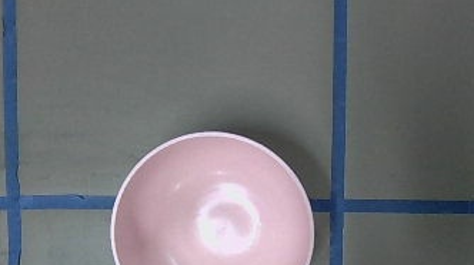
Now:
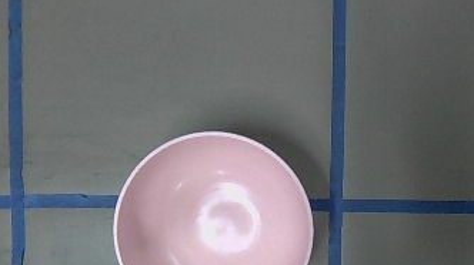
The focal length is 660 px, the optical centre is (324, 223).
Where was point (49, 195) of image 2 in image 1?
[45, 196]
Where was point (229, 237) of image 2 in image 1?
[228, 238]
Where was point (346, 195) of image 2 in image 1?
[347, 196]
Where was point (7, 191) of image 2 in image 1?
[3, 192]
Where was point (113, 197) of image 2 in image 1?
[110, 198]
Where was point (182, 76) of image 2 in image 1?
[179, 74]
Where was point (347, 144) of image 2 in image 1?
[348, 143]
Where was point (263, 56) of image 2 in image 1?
[262, 53]
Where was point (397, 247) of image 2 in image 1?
[399, 247]
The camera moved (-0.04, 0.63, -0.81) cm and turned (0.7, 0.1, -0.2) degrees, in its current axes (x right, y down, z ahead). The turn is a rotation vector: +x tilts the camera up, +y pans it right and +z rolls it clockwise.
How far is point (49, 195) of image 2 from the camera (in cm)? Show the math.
Same point in image 1: (45, 196)
Lens distortion: small
With the camera's turn undone = (45, 196) rotated by (-0.7, -0.1, 0.2) degrees = (44, 203)
Disparity in y = 203 - 195 = 8 px, too small to triangulate
Depth ~ 49.9 cm
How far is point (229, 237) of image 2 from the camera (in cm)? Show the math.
Same point in image 1: (228, 238)
Lens distortion: small
With the camera's turn undone = (228, 238) rotated by (-0.7, -0.1, 0.2) degrees = (227, 246)
Disparity in y = 246 - 237 = 9 px, too small to triangulate
Depth ~ 49.5 cm
